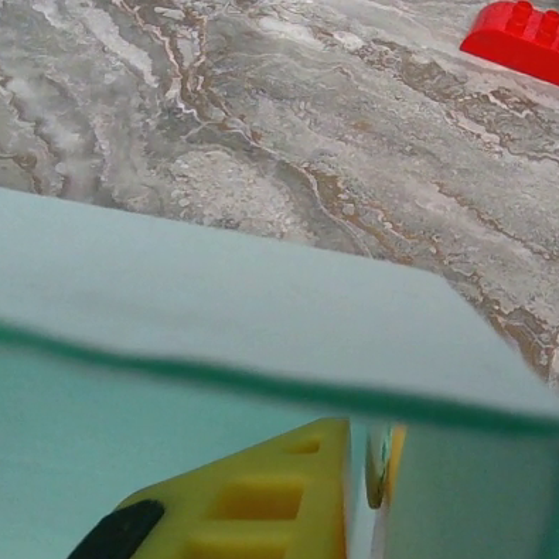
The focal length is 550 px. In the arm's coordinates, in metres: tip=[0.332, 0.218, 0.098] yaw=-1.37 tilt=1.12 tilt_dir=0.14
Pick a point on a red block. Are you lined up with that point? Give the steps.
Red block: pixel (532, 41)
Going straight down, the gripper lands at: (334, 534)
Gap right in the image ≈ 0.097 m
Gap up in the image ≈ 0.222 m
Image right, in the arm's axes = (cos(yaw), sin(yaw)) = (cos(-1.37), sin(-1.37)) = (0.199, -0.980)
Image up, in the arm's axes = (-sin(yaw), cos(yaw)) = (0.980, 0.199)
Move = gap right × image right + gap up × image up = 0.097 × (0.199, -0.980) + 0.222 × (0.980, 0.199) = (0.237, -0.051) m
Target = tip + move = (0.332, 0.218) + (0.237, -0.051) = (0.569, 0.167) m
Distance to move = √(0.237² + (-0.051)²) = 0.242 m
Lined up (within 0.02 m)? 0.242 ≥ 0.02, so no
